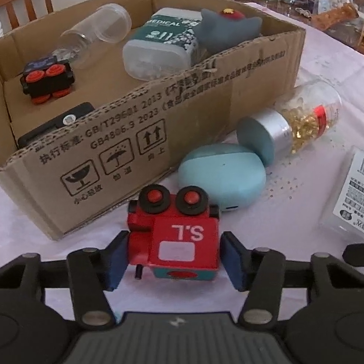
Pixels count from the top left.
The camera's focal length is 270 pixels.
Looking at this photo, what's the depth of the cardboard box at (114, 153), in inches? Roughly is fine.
about 6 in
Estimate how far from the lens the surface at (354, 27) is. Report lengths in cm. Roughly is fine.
about 33 cm
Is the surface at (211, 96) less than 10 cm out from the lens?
no
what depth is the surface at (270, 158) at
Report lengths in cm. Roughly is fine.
about 18 cm
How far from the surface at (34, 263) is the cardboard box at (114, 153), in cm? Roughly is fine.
about 8 cm
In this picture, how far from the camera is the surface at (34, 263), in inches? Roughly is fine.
about 3 in
